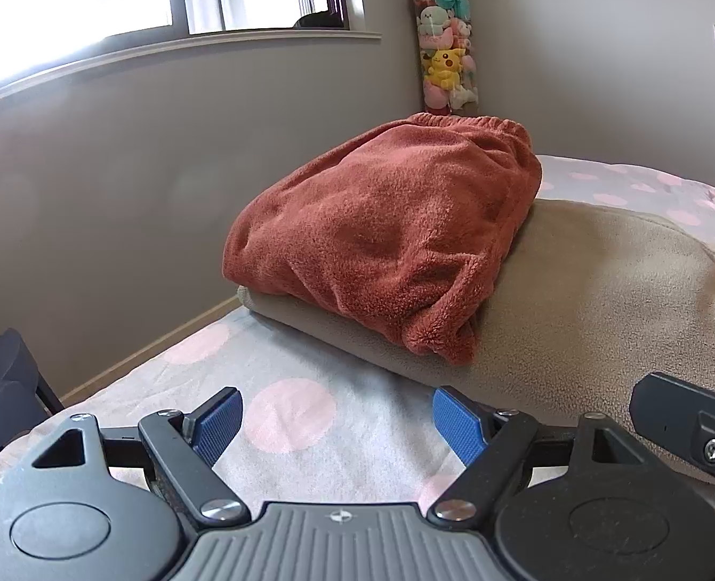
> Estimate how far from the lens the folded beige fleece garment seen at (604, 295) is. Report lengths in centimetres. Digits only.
24.2
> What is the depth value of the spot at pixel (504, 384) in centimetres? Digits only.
24.5
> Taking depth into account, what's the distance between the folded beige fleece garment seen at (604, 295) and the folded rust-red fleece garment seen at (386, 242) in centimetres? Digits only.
16.9
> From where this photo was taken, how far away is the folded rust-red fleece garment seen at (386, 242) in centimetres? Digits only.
30.5
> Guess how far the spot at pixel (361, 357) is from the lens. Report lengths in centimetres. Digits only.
30.1
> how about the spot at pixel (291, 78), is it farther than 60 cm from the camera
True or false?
true
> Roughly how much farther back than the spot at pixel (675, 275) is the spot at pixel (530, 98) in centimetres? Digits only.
132.3
